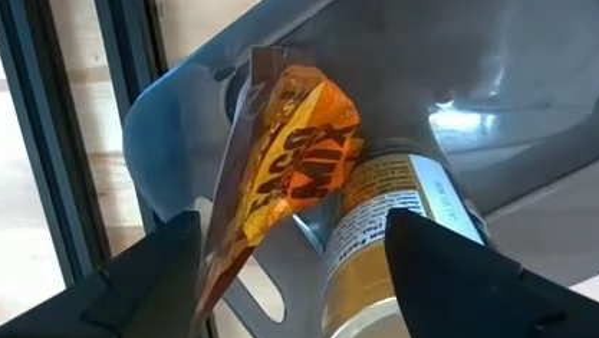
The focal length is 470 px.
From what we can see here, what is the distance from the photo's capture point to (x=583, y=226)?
0.728 ft

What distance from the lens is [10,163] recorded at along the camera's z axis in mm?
244

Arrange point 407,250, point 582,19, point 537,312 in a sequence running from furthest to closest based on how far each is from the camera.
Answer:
point 582,19 > point 407,250 > point 537,312

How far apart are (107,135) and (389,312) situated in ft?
0.582

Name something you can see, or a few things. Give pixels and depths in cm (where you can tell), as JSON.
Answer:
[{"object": "grey bin", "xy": [535, 42], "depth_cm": 19.8}, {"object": "orange candy wrapper", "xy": [282, 157]}, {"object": "gold-labelled jar", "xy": [384, 236]}]

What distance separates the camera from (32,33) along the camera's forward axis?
202 mm

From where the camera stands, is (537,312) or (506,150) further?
(506,150)

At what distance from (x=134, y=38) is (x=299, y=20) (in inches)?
2.90

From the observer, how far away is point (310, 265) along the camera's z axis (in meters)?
0.244

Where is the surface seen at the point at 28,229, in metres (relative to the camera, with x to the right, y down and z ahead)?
(-0.158, 0.036, 0.257)

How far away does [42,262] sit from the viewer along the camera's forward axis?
0.264 m

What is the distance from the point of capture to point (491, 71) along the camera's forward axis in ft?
0.665

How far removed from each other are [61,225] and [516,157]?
8.81 inches

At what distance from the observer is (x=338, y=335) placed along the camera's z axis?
11.5 cm

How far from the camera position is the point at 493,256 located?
0.083 m

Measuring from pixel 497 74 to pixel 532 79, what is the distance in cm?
1.4

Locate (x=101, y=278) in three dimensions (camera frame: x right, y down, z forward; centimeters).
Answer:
(-3.1, 1.7, 7.0)

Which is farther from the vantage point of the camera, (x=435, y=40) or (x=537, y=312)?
(x=435, y=40)
